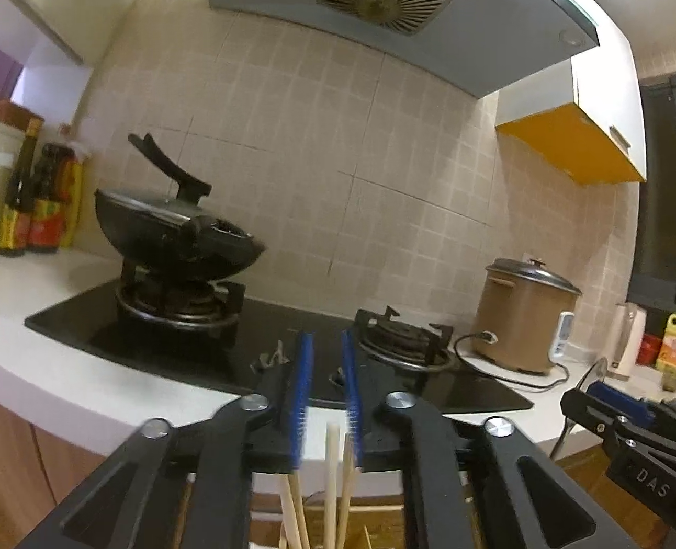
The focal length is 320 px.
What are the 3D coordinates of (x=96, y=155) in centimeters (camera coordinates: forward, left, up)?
(63.4, 64.3, 31.0)

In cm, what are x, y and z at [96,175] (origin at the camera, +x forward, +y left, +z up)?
(64.3, 63.8, 25.5)

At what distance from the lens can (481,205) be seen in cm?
92.8

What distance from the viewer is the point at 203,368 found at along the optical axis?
12.91 inches

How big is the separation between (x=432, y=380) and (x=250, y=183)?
0.60m

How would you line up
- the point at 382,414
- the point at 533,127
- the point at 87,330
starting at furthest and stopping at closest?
the point at 533,127
the point at 87,330
the point at 382,414

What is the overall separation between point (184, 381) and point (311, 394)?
13.9 cm

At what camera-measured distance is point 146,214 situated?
0.34 meters

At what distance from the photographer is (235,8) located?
25.39 inches

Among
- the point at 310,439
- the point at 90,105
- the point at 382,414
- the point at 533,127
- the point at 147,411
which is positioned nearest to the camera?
the point at 382,414

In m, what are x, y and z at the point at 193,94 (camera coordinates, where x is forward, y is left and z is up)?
(0.681, 0.373, 0.464)

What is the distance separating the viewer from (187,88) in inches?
26.51

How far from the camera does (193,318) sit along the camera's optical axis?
0.45 metres

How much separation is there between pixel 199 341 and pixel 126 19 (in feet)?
3.19

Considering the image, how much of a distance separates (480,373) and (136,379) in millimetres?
563

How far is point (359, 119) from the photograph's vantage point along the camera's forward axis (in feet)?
2.62

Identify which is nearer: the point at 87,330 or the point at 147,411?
the point at 147,411

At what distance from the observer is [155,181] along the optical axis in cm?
69.2

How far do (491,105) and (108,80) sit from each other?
1.20 metres

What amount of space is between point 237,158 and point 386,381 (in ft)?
2.51

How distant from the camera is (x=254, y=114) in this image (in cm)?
73.0

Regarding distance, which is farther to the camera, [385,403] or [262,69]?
[262,69]

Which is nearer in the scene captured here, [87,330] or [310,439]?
[310,439]
